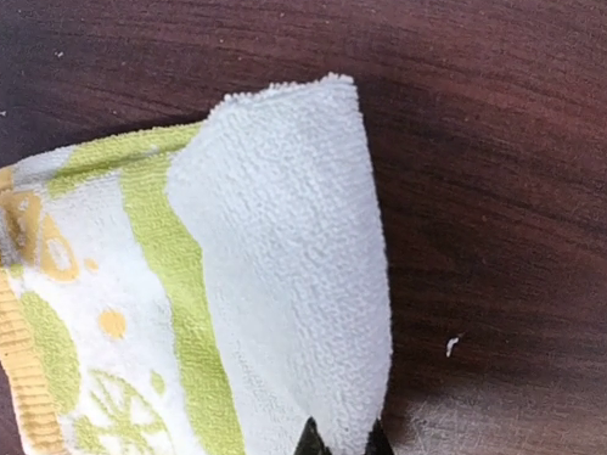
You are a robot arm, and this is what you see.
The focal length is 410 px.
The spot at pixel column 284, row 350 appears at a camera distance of 90 millimeters.
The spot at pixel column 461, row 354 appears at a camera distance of 118 millimeters.
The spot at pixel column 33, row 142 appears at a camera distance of 159 millimeters.
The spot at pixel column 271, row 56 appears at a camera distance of 129 millimeters.
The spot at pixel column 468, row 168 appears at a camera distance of 115 millimeters.
